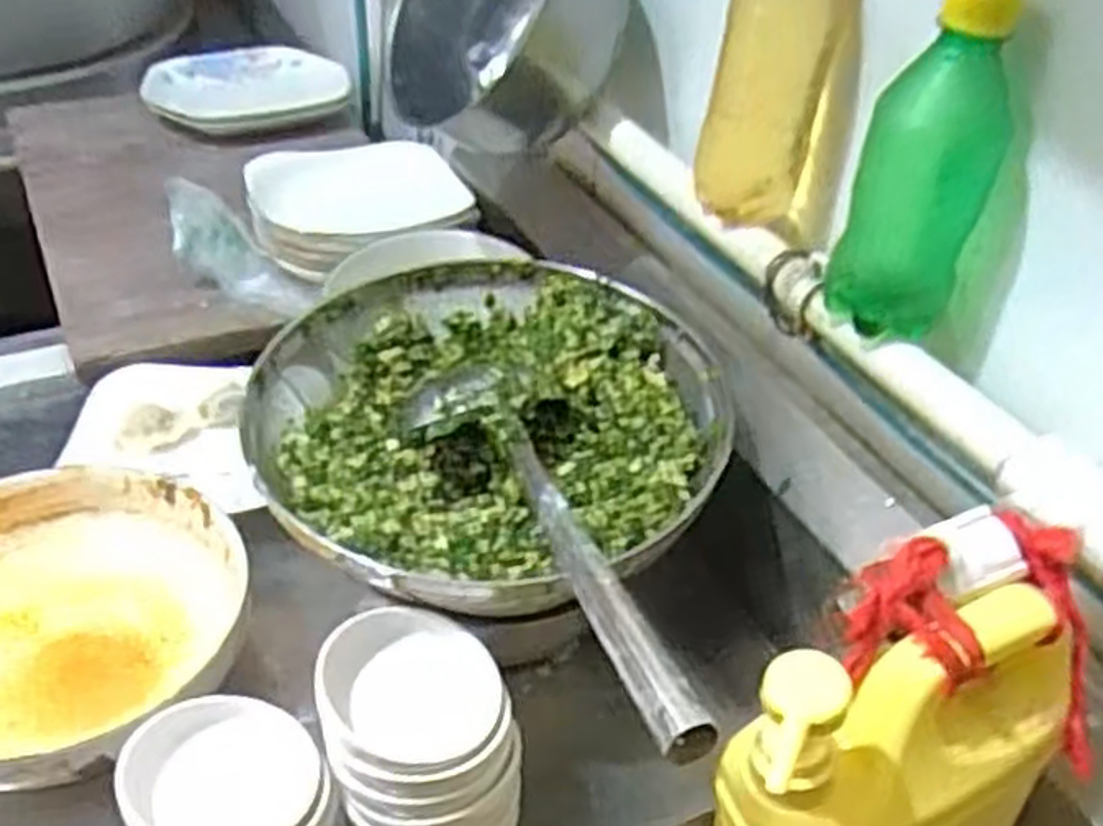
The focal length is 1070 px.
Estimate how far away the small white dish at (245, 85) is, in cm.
120.3
